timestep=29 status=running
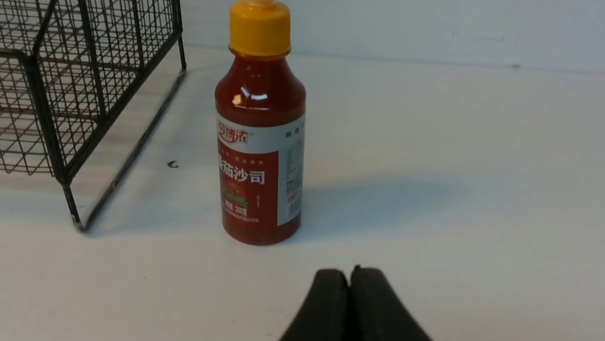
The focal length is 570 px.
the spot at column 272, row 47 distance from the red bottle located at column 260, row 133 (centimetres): 4.6
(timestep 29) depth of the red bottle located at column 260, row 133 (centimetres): 30.3
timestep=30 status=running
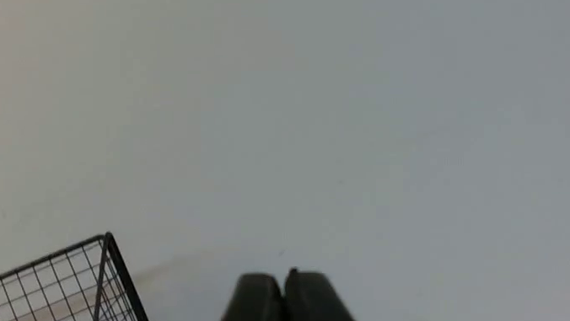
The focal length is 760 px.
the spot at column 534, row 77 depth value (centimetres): 54.6
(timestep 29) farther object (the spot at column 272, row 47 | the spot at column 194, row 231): spot at column 194, row 231
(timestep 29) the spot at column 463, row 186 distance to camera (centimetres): 41.0
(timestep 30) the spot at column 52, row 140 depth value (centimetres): 57.9
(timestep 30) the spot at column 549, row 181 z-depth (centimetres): 56.2
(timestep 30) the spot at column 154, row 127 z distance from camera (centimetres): 57.2
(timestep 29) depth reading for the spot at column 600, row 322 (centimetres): 31.0
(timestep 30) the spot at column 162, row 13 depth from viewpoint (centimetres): 55.2
